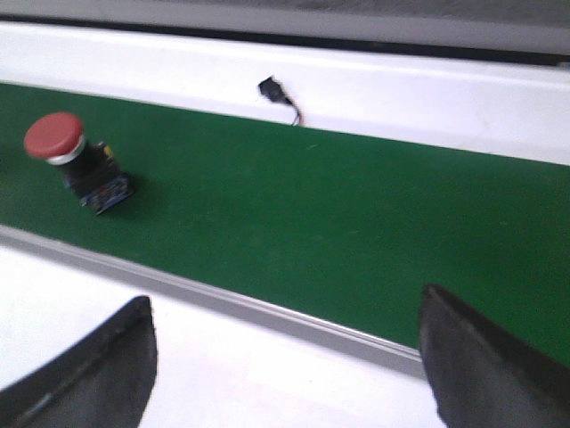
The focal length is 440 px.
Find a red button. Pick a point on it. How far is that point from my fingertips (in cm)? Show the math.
Where the fingertips would meet: at (293, 324), depth ~ 11.7 cm
Red button: at (54, 134), depth ~ 28.0 cm
Forward = object depth - fingertip depth = 28.0 - 11.7 = 16.3 cm
Right of the fingertips ~ -14.7 cm
Down from the fingertips ~ -7.6 cm
Straight-line distance = sqrt(forward**2 + right**2 + down**2) = sqrt(16.3**2 + (-14.7)**2 + (-7.6)**2) = 23.2 cm
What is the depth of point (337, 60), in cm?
48.1
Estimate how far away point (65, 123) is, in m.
0.282
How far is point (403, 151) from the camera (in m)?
0.320
